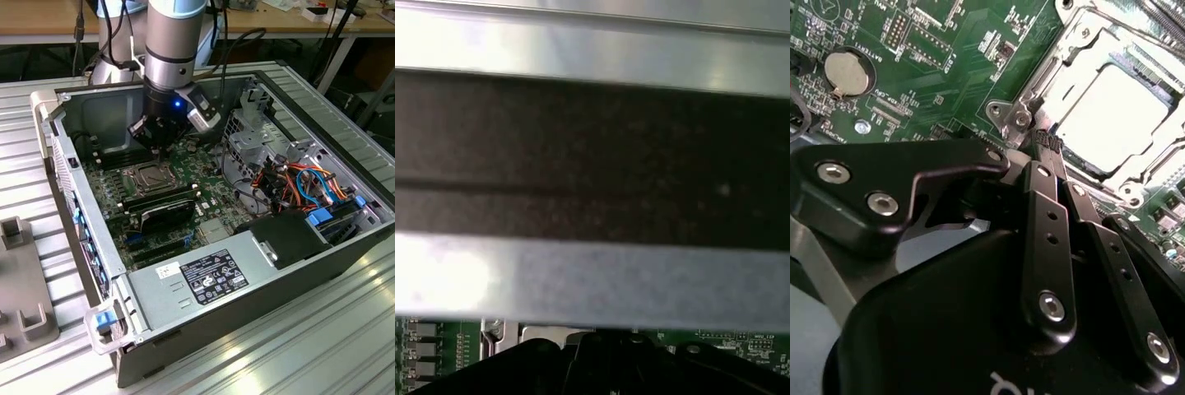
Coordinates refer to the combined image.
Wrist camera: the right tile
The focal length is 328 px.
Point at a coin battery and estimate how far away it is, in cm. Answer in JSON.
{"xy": [848, 73], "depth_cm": 14.7}
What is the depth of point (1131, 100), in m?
0.147
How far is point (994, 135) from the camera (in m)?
0.167
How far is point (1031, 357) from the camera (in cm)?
6.3
